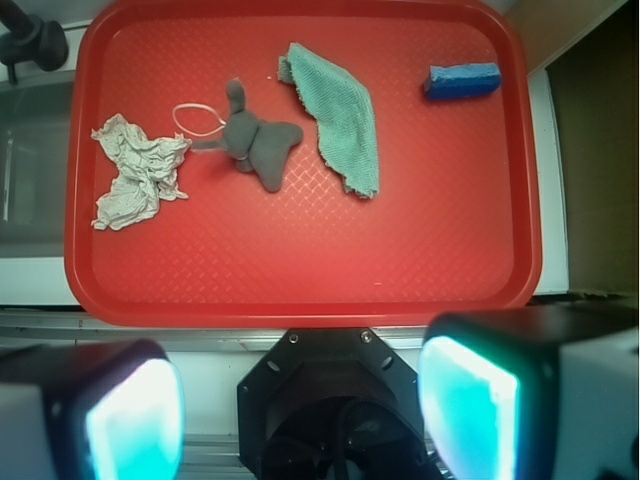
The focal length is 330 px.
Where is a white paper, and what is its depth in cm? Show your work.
Pixel: (136, 173)
Endpoints: (141, 127), (141, 221)
Span in pixels = 221 - 127 = 94 px
Physical span: about 7.9 cm
Distance from the camera = focal length * physical span / span in pixels = 330 * 7.9 / 94 = 27.7 cm
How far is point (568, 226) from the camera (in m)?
0.289
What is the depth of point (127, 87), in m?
0.283
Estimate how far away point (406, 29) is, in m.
0.292
